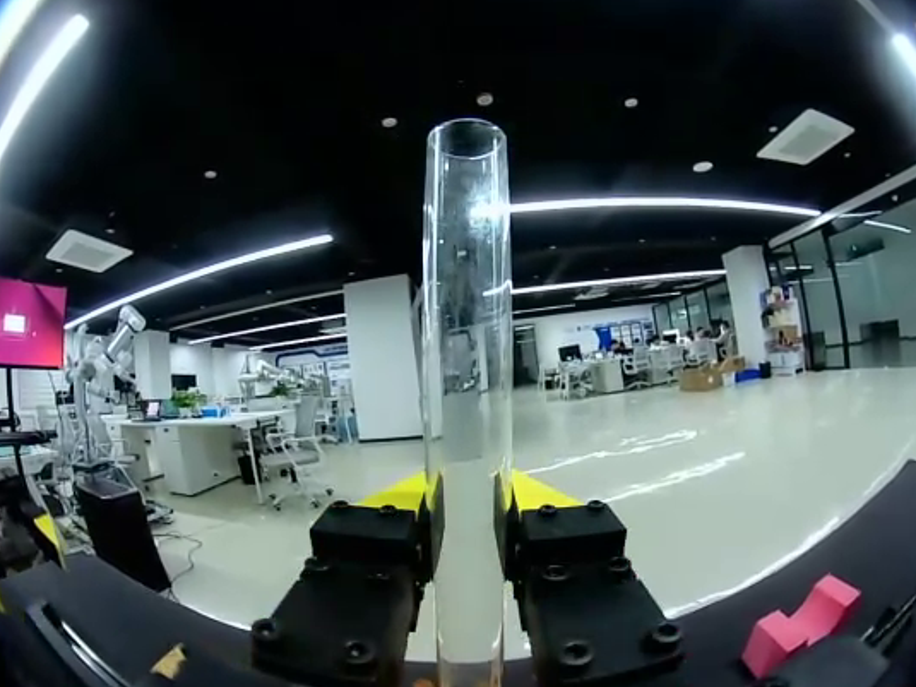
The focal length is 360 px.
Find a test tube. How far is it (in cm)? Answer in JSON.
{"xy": [464, 238], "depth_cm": 8.9}
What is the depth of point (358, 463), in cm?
371.9
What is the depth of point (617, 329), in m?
5.939
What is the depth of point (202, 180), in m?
2.050
